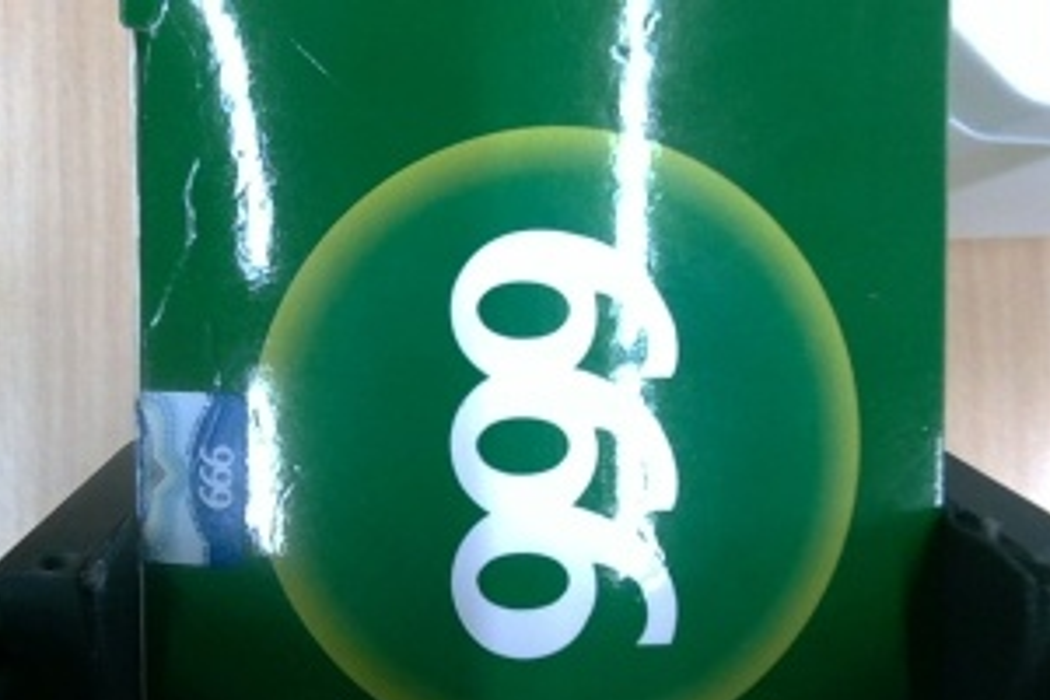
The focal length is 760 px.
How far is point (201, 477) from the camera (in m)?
0.062
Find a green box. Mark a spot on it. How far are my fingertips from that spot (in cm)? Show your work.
Where the fingertips would meet: pixel (516, 478), depth ≈ 11.2 cm
Green box: pixel (544, 225), depth ≈ 6.0 cm
Forward = object depth - fingertip depth = 6.0 - 11.2 = -5.2 cm
Right of the fingertips ≈ -0.2 cm
Down from the fingertips ≈ -2.4 cm
Straight-line distance = √(forward² + right² + down²) = √((-5.2)² + (-0.2)² + (-2.4)²) = 5.7 cm
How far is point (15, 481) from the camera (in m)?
0.210
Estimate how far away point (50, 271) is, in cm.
21.1
